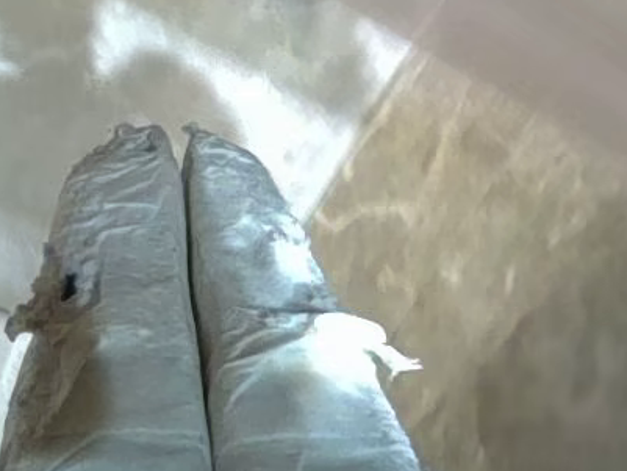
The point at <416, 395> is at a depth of 18.8 in.
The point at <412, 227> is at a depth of 21.0 in.
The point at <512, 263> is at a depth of 18.0 in.
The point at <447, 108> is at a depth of 21.6 in.
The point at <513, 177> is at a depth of 18.9 in.
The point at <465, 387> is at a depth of 17.6 in.
